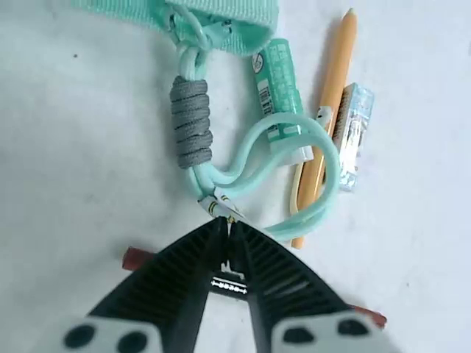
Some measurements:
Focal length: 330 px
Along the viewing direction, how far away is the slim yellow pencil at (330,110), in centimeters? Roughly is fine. About 17 centimeters.
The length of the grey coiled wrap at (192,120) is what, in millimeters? About 33 millimeters.
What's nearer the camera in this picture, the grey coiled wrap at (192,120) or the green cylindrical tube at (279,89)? The grey coiled wrap.
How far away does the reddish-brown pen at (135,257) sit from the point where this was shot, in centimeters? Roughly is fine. About 13 centimeters.
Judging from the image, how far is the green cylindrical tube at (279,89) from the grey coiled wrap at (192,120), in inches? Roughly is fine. About 2 inches.
